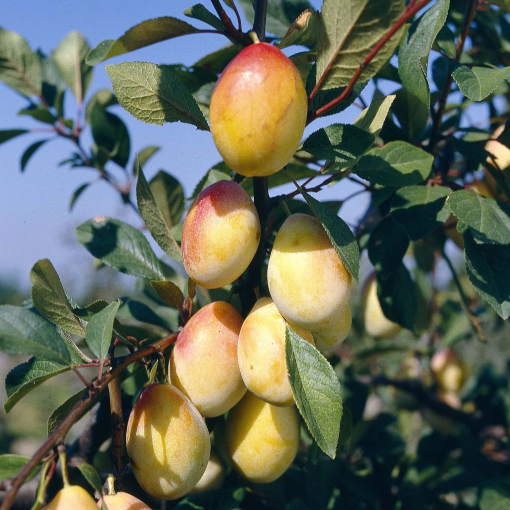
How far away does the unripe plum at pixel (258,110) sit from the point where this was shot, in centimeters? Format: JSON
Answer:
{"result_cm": 28.8}
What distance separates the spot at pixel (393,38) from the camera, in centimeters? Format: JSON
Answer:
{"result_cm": 28.5}
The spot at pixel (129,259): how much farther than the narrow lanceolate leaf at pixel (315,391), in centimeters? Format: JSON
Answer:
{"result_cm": 9.1}
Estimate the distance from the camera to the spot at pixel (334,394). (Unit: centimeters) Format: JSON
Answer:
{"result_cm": 31.1}
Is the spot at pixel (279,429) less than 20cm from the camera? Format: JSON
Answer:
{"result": false}
